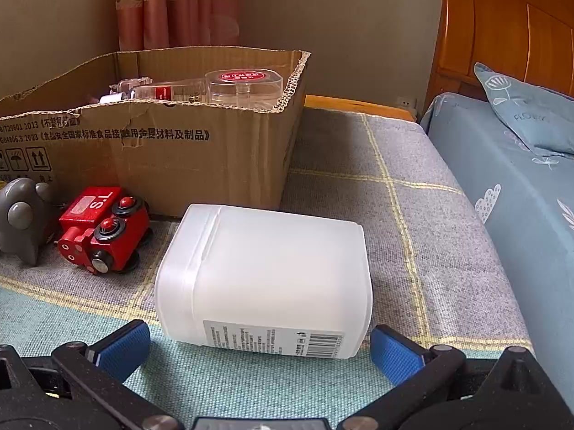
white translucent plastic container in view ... Yes
